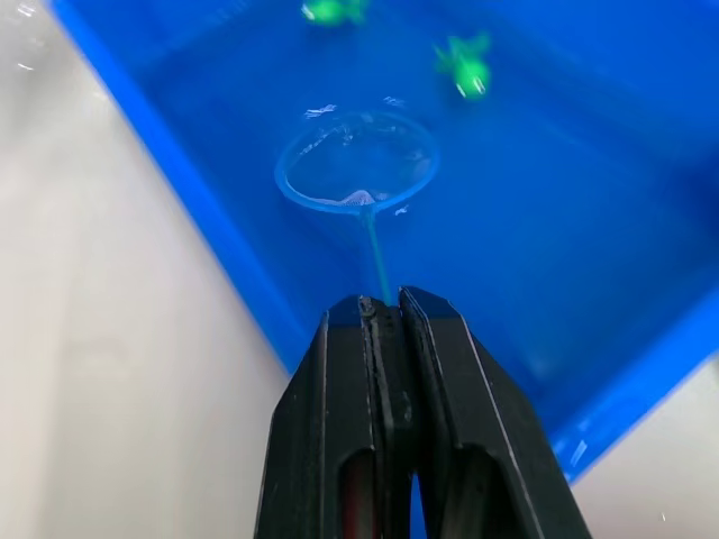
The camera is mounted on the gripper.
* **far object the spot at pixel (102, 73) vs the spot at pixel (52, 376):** The spot at pixel (52, 376).
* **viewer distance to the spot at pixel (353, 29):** 232 millimeters.
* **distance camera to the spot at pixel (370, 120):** 201 millimeters.
